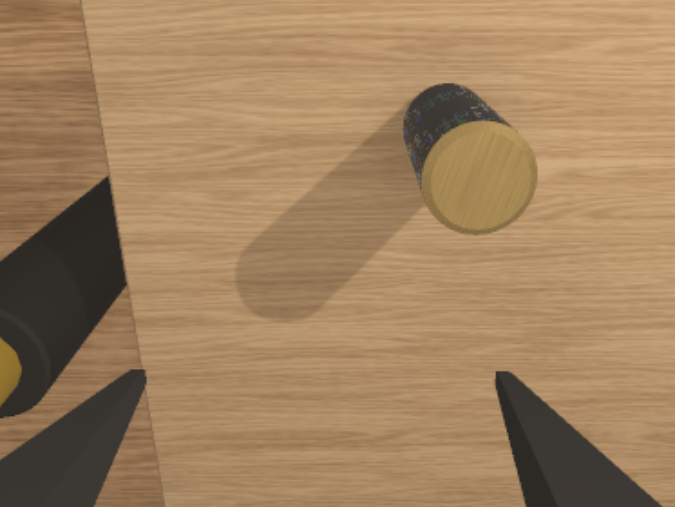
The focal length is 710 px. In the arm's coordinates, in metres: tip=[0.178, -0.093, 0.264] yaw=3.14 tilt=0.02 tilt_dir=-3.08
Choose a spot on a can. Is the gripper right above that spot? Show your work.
Can: at (467, 160)
Spot straight below the gripper: (339, 143)
Error right in the image ≈ 0.060 m
Error up in the image ≈ 0.021 m (measured parallel to the ground, though from here the point appears below the landing spot)
Image right, in the arm's axes = (cos(yaw), sin(yaw)) = (cos(3.14), sin(3.14)) = (-1.000, 0.002)
Image up, in the arm's axes = (-sin(yaw), cos(yaw)) = (-0.002, -1.000)
Move = error right × image right + error up × image up = 0.060 × (-1.000, 0.002) + 0.021 × (-0.002, -1.000) = (-0.060, -0.021) m
New position = tip + move = (0.178, -0.093) + (-0.060, -0.021) = (0.118, -0.114) m
Distance to move = √((-0.060)² + (-0.021)²) = 0.064 m
Lined up (within 0.02 m)? 0.064 ≥ 0.02, so no
